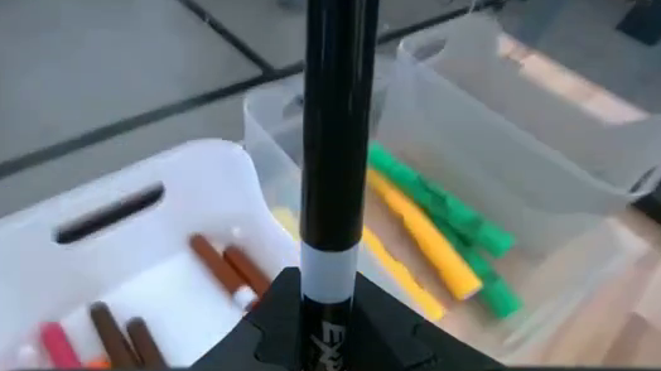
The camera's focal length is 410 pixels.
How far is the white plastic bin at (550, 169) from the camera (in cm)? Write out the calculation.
Actual size ≈ 17.5 cm
Edge pixels: (394, 70), (632, 201)
Size in the image = √((632 − 394)² + (201 − 70)²) = 272 px
Depth = focal length × actual size ÷ size in the image = 410 × 17.5 ÷ 272 = 26.4 cm
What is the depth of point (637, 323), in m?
0.288
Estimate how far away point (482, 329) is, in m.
0.268
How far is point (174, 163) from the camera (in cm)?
21.6
